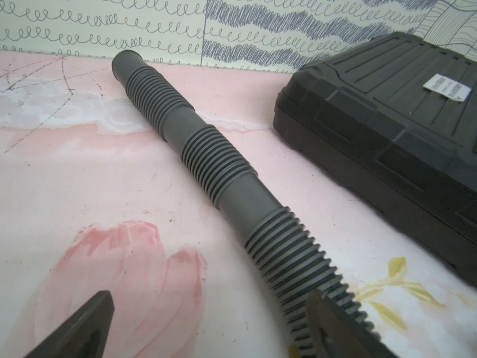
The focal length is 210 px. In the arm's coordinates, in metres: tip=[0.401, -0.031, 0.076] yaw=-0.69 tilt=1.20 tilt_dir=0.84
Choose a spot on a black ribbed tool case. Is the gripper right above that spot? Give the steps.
Black ribbed tool case: at (416, 149)
Where the gripper would land: (199, 328)
Error right in the picture ≈ 0.172 m
Error up in the picture ≈ 0.109 m
Picture right, in the arm's axes = (cos(yaw), sin(yaw)) = (cos(-0.69), sin(-0.69)) = (0.771, -0.637)
Picture up, in the arm's axes = (-sin(yaw), cos(yaw)) = (0.637, 0.771)
Move = error right × picture right + error up × picture up = 0.172 × (0.771, -0.637) + 0.109 × (0.637, 0.771) = (0.202, -0.026) m
Target = tip + move = (0.401, -0.031) + (0.202, -0.026) = (0.603, -0.057) m
Distance to move = √(0.202² + (-0.026)²) = 0.204 m
Lined up (within 0.02 m)? 0.204 ≥ 0.02, so no
